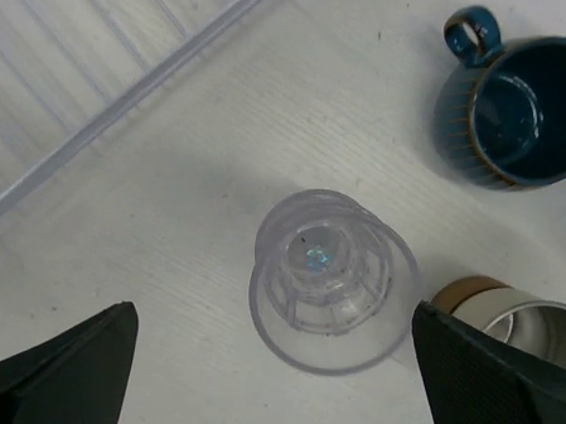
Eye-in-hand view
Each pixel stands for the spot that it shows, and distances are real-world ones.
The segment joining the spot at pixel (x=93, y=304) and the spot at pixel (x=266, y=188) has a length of 13.6 centimeters.
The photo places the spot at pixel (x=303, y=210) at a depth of 31.7 centimeters.
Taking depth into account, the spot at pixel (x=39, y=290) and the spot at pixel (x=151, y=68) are 15.9 centimeters apart.
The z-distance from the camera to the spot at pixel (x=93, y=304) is 31.8 centimeters.
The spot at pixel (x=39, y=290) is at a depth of 31.5 centimeters.
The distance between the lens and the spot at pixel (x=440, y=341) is 12.0 centimeters.
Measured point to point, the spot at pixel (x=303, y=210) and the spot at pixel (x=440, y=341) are 20.2 centimeters apart.
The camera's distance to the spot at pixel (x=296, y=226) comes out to 31.6 centimeters.
